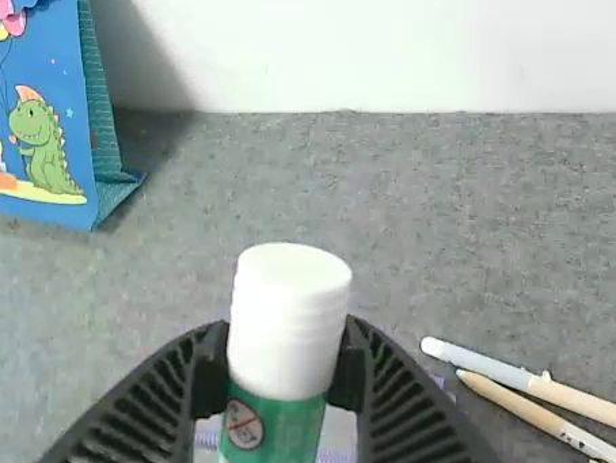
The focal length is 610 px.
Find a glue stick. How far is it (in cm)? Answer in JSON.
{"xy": [291, 298], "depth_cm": 11.1}
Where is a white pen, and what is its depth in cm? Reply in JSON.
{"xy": [543, 387], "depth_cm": 35.1}
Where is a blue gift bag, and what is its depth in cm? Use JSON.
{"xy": [30, 105], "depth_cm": 57.2}
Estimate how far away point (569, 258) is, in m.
0.406
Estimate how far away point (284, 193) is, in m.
0.534
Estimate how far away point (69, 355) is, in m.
0.507
